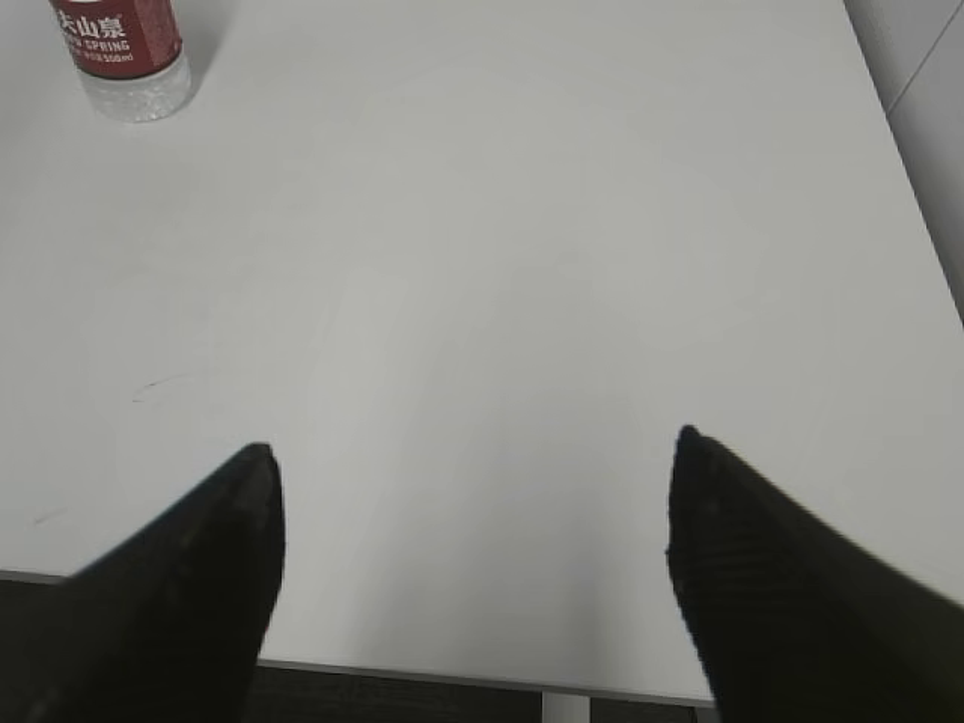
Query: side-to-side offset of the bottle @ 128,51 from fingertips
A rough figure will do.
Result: Left 20 centimetres.
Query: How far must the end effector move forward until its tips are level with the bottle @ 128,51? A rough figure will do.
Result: 37 centimetres.
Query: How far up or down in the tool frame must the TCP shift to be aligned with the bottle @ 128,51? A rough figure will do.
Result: Up 4 centimetres.
